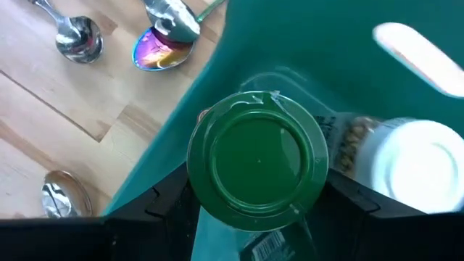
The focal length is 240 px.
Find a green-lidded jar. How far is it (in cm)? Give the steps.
Location: (258, 154)
Opposite edges: (187, 161), (328, 161)
Apparent span = 328 - 187 = 141 px
Actual span ≈ 4.6 cm
Depth = focal length · actual span / apparent span = 240 · 4.6 / 141 = 7.8 cm
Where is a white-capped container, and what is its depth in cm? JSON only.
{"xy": [417, 163], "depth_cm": 9.9}
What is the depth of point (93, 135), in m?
0.20
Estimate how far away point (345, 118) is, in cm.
13.1
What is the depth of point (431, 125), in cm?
9.8
